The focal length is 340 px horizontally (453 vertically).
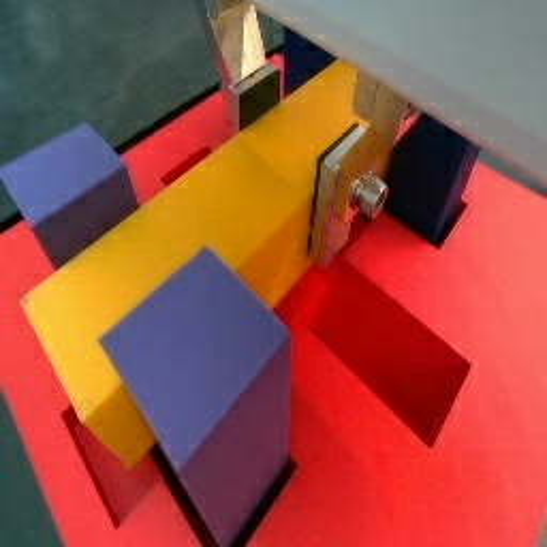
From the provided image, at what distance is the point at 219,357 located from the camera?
6.8 centimetres

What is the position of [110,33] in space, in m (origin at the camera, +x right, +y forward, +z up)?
(-0.136, 0.287, 0.158)

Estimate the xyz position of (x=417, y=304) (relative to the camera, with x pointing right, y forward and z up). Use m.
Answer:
(0.065, 0.143, -0.009)

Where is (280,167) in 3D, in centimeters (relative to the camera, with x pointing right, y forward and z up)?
(0.5, 12.2, 3.0)

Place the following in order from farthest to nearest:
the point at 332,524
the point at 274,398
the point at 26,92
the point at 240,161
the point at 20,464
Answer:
the point at 26,92
the point at 20,464
the point at 240,161
the point at 332,524
the point at 274,398

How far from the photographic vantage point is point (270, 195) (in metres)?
0.115

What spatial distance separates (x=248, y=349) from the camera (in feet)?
0.224

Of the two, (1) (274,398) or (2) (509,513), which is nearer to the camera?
(1) (274,398)

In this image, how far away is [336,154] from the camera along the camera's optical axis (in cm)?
10.7

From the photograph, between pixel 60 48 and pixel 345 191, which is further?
pixel 60 48

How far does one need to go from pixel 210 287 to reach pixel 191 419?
24 mm

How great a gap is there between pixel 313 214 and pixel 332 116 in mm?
37

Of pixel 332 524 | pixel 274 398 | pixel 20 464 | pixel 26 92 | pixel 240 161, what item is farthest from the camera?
pixel 26 92

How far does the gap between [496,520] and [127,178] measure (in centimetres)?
14.1

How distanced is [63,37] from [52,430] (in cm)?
25.6

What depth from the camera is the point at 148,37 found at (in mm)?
303

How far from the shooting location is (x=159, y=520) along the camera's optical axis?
0.344 ft

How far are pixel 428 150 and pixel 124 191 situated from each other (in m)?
0.122

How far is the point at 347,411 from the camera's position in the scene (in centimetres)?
12.1

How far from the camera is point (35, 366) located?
133mm

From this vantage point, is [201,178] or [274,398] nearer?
[274,398]

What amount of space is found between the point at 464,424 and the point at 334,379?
4.7 cm

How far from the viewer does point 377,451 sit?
0.113 metres
